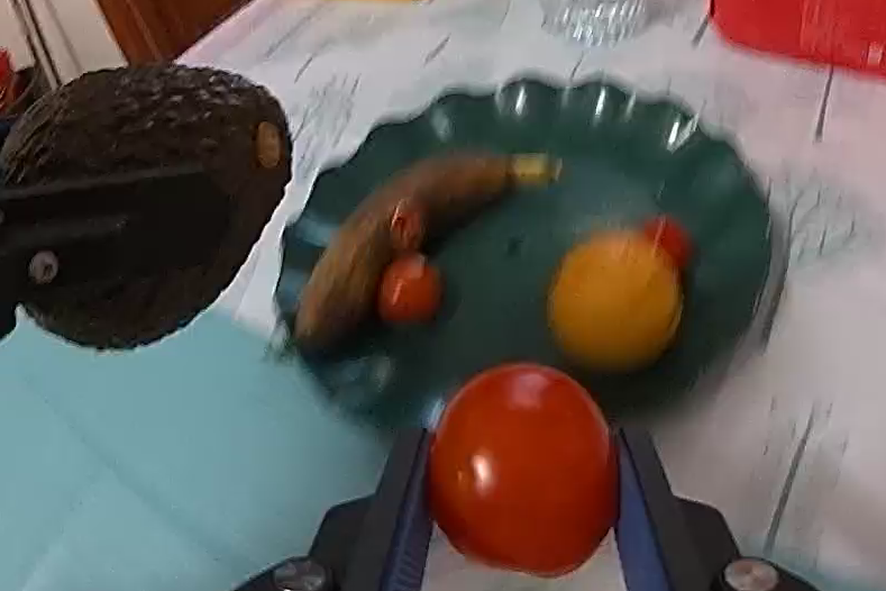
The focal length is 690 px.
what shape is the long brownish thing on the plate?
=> long and curved, like a banana
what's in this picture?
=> A gripper holding a red tomato over a table with a green plate of produce, with an avocado held in another black gripper on the left.
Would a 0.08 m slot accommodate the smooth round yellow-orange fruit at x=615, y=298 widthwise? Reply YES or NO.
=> YES
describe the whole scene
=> A gripper holds a shiny red tomato in front of a dark green plate with a wavy rim. On the plate are a brownish banana-shaped item, a round yellow-orange fruit and a few small red items. A dark, bumpy avocado is held by another black gripper at the left, and the table has a whitish wood-look surface with a light teal cloth.
